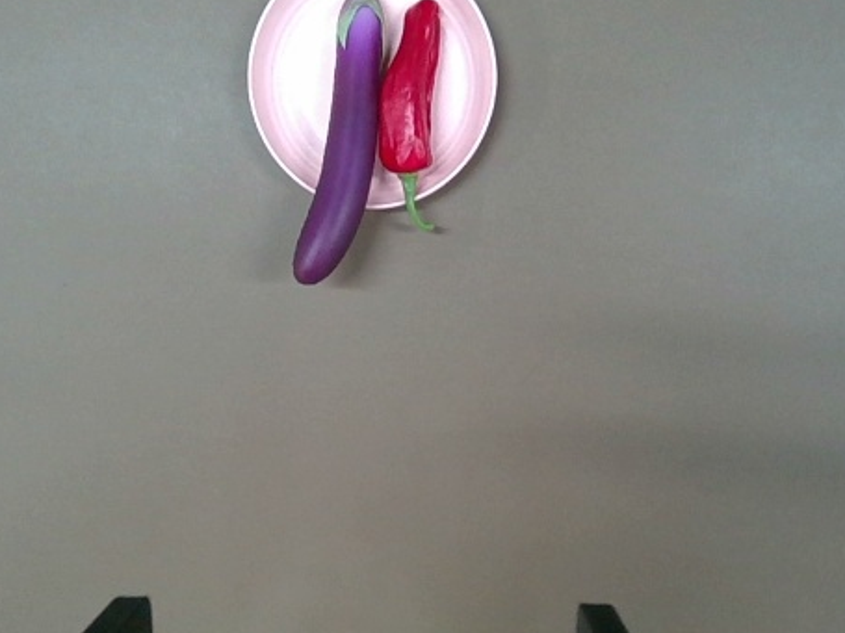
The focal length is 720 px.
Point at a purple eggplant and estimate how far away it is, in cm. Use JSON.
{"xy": [338, 143], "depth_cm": 54.6}
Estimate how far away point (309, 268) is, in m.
0.559
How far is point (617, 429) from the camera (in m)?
0.651
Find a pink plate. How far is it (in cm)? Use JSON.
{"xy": [290, 69], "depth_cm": 58.2}
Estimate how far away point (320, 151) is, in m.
0.595
